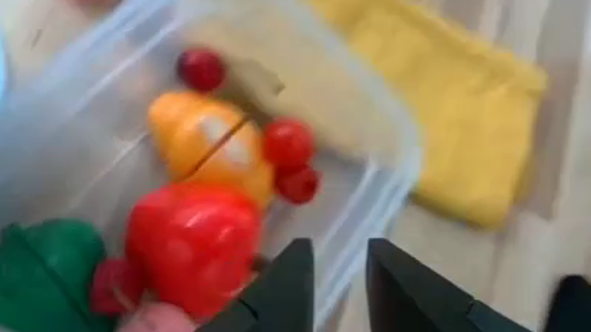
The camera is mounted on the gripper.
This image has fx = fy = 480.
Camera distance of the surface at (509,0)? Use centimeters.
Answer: 36.5 centimetres
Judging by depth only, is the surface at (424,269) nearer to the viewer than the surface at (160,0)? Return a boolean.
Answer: True
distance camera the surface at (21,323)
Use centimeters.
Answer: 17.9 centimetres
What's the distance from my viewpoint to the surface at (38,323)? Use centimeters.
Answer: 18.1 centimetres
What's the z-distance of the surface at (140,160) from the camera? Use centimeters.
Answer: 24.0 centimetres
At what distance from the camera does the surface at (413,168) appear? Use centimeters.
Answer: 19.3 centimetres
